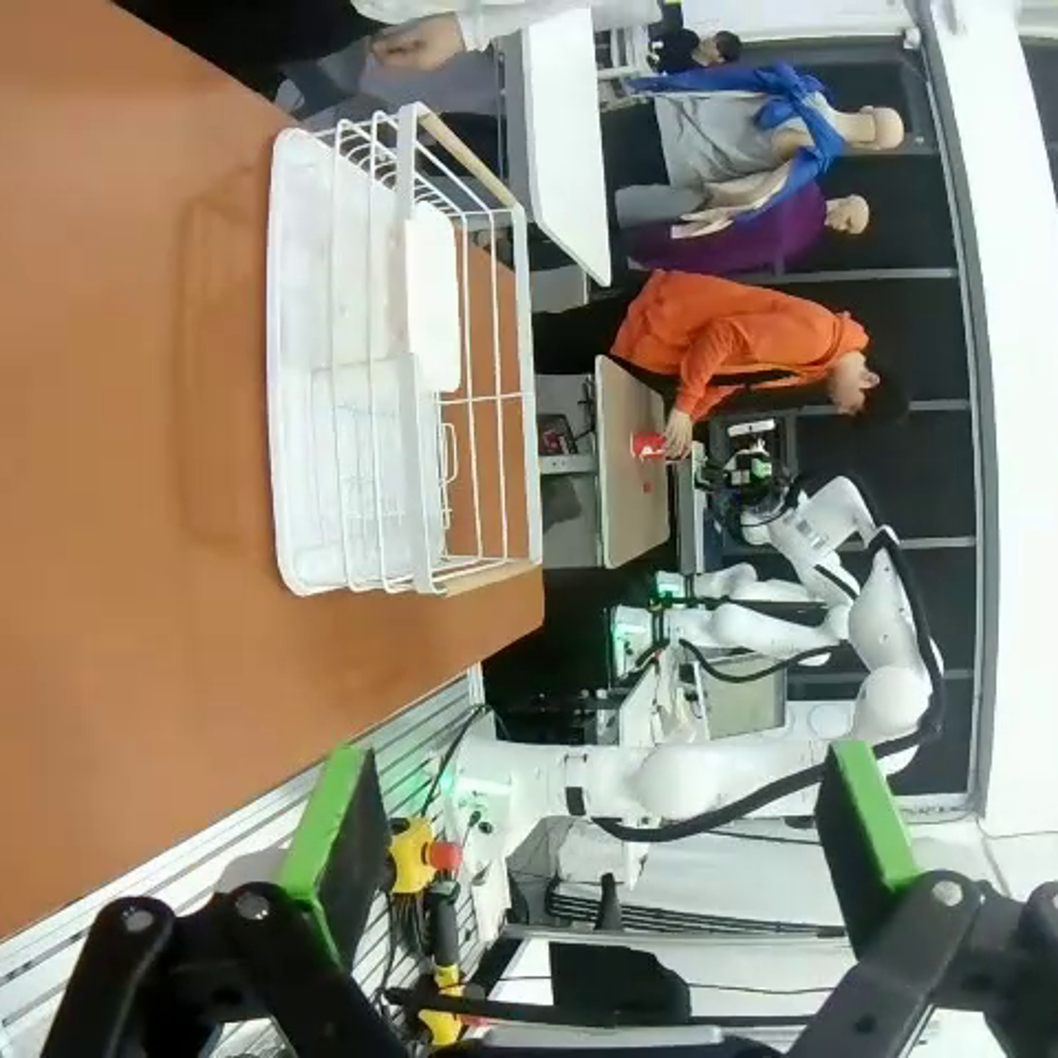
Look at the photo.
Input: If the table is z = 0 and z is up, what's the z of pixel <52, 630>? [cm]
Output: 0.0 cm
